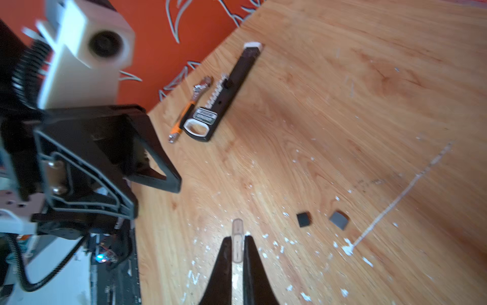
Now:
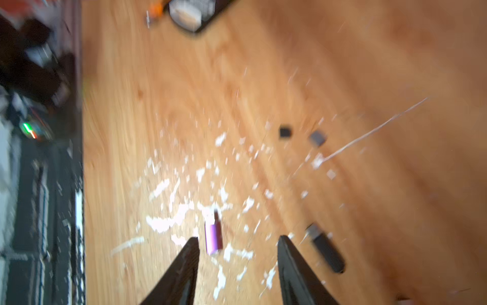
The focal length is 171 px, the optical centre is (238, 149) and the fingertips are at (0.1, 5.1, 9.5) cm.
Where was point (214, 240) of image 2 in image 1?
out of view
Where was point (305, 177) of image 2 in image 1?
[339, 269]
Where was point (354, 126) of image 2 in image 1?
[374, 196]
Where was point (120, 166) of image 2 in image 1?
[167, 281]
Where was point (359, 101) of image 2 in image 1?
[370, 166]
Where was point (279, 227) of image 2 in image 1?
out of view
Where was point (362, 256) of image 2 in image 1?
out of view
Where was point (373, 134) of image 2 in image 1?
[400, 203]
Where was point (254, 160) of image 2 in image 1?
[281, 257]
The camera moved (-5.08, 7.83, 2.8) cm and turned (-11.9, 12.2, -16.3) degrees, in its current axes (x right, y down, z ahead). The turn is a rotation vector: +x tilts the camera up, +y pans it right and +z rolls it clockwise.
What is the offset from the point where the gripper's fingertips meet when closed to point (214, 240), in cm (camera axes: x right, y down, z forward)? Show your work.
Same point in image 1: out of view, so can't triangulate
Estimated depth ≈ 21.8 cm
Right of the camera ≈ -3.1 cm
Down from the camera ≈ 10.8 cm
From the fingertips = (right, down, depth) − fingertips = (-3.1, 10.8, 21.8) − (0.1, 5.1, 9.5) = (-3.2, 5.7, 12.3) cm
Would closing now pinch that exact spot? no
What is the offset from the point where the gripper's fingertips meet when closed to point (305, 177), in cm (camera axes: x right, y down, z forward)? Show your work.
Same point in image 1: (339, 269)
Lens distortion: small, but non-square pixels can throw off triangulation
Estimated depth ≈ 22.7 cm
Right of the camera ≈ 8.9 cm
Down from the camera ≈ 3.5 cm
From the fingertips = (right, down, depth) − fingertips = (8.9, 3.5, 22.7) − (0.1, 5.1, 9.5) = (8.8, -1.6, 13.2) cm
Would closing now pinch that exact spot? no
